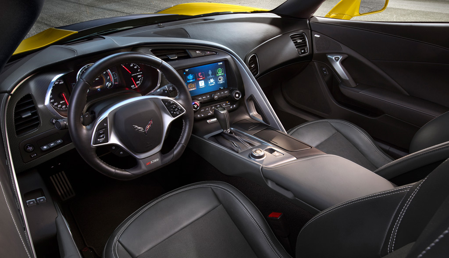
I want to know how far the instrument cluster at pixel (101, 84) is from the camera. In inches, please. About 48.4 inches
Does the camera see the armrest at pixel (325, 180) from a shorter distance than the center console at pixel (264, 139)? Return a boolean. True
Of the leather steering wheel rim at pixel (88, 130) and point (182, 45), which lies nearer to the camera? The leather steering wheel rim at pixel (88, 130)
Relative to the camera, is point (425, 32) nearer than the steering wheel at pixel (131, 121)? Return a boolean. False
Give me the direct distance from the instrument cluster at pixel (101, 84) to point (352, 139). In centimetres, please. About 94.9 centimetres
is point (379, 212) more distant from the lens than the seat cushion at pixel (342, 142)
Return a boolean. False
